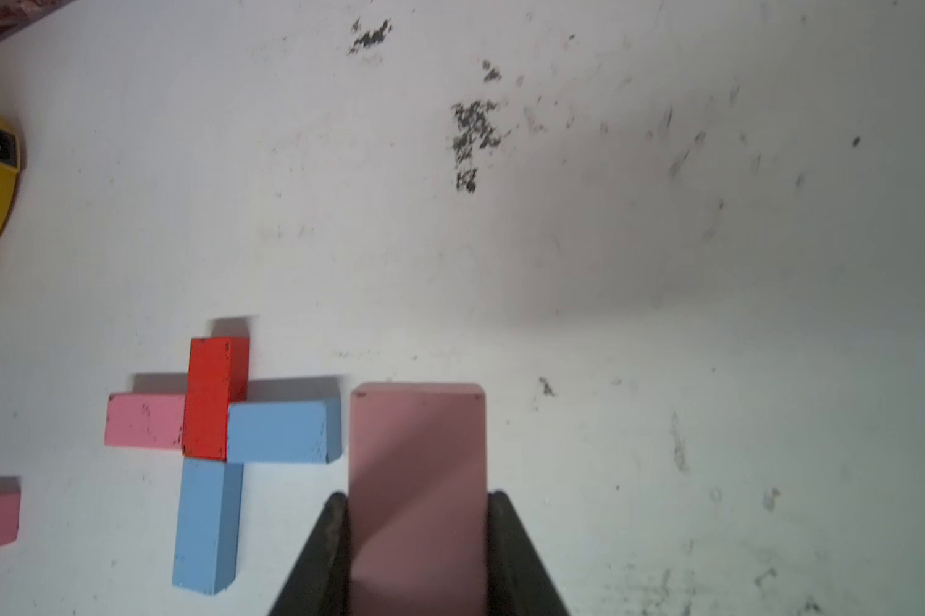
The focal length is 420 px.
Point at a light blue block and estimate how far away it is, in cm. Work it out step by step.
Location: (209, 494)
Edges: (177, 524), (238, 529)
Apparent size = √((238 - 177)² + (529 - 524)²) = 61 px
Physical size ≈ 3.2 cm
Distance = focal length × physical size / apparent size = 420 × 3.2 / 61 = 22.0 cm
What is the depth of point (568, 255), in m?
0.194
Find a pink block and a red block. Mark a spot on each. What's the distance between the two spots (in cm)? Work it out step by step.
Pink block: pixel (419, 427), depth ≈ 8.5 cm
Red block: pixel (218, 370), depth ≈ 23.0 cm
Difference in the image plane ≈ 11.2 cm
Depth difference = 23.0 - 8.5 = 14.5 cm
Straight-line distance = √(difference in the image plane² + depth difference²) = √(11.2² + 14.5²) = 18.3 cm
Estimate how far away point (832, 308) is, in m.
0.160
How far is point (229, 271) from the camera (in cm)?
25.6
